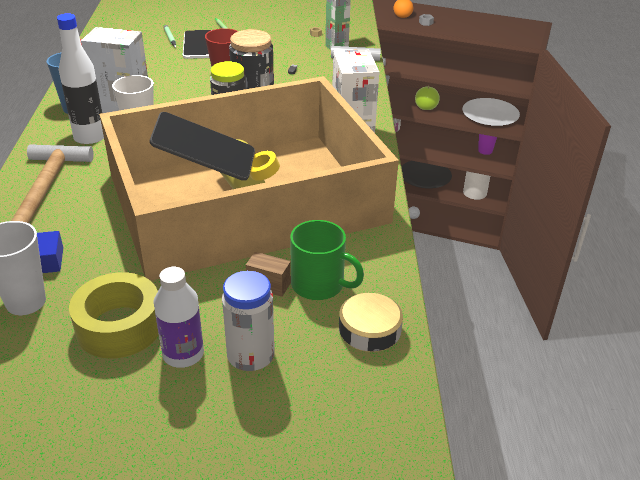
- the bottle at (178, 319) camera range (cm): 91
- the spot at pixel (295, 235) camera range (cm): 106
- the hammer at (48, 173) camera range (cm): 126
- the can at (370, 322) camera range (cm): 98
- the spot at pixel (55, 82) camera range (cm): 142
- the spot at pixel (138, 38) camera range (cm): 139
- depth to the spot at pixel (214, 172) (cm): 131
